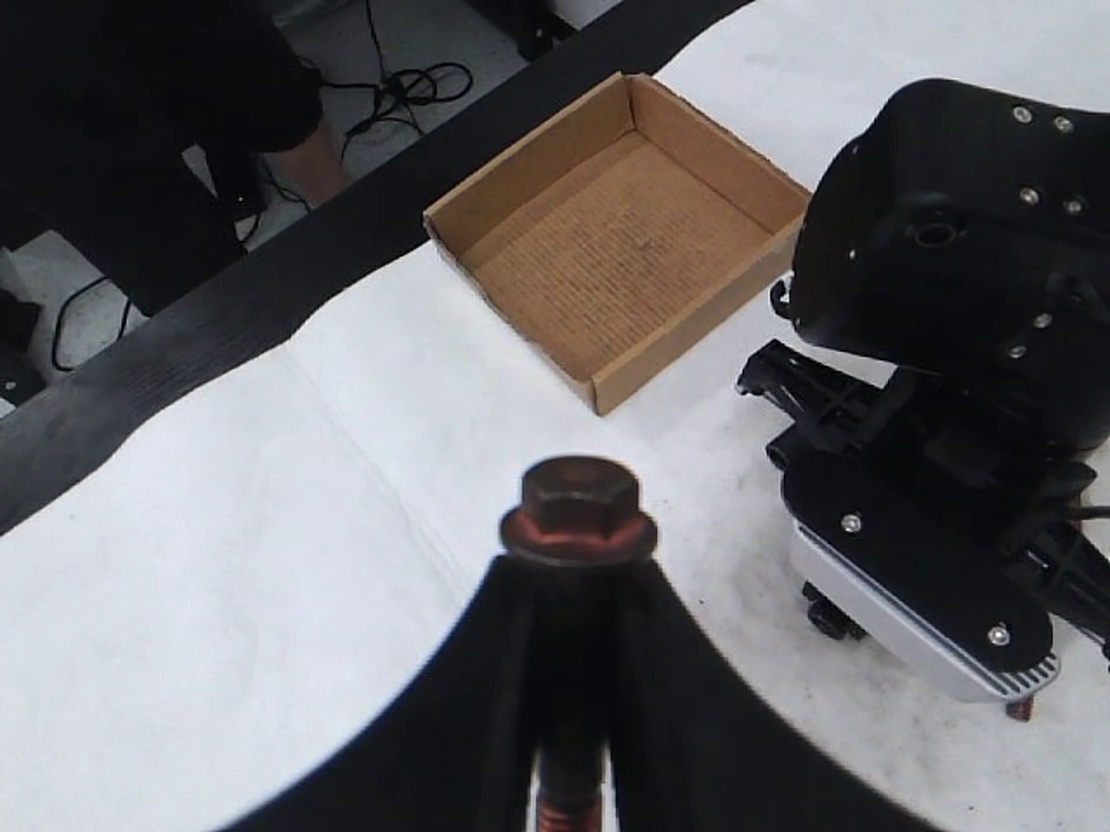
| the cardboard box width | 16.3 cm |
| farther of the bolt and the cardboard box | the cardboard box |
